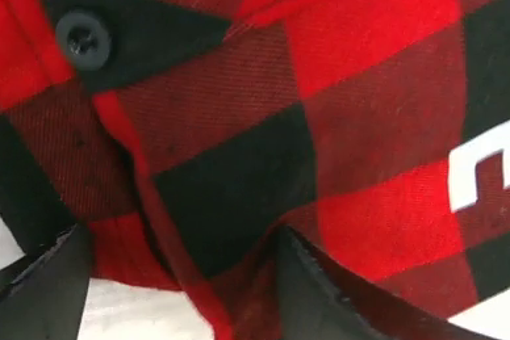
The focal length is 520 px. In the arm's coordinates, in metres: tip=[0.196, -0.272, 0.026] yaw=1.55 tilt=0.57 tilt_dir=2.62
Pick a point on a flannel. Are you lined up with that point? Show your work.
Flannel: at (367, 55)
Where the gripper would land: (182, 235)
Offset right in the image: about 0.046 m
Offset up in the image: about 0.051 m
Image right, in the arm's axes = (cos(yaw), sin(yaw)) = (cos(1.55), sin(1.55)) = (0.021, 1.000)
Image up, in the arm's axes = (-sin(yaw), cos(yaw)) = (-1.000, 0.021)
Move = offset right * image right + offset up * image up = 0.046 * (0.021, 1.000) + 0.051 * (-1.000, 0.021) = (-0.050, 0.047) m
Goal = tip + move = (0.196, -0.272) + (-0.050, 0.047) = (0.146, -0.225) m
Length of the move = sqrt((-0.050)^2 + 0.047^2) = 0.069 m
Lined up (within 0.02 m)? 0.069 >= 0.02, so no
